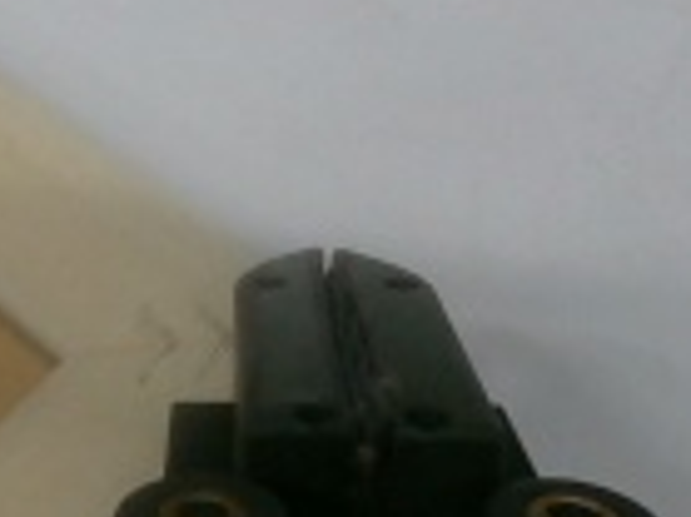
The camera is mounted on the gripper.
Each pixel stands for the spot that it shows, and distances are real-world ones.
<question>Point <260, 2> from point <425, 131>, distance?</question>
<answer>approximately 3.7 cm</answer>
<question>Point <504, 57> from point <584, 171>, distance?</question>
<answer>approximately 2.4 cm</answer>
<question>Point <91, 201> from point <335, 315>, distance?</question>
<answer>approximately 6.0 cm</answer>
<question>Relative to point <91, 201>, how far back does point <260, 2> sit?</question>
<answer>approximately 3.2 cm</answer>
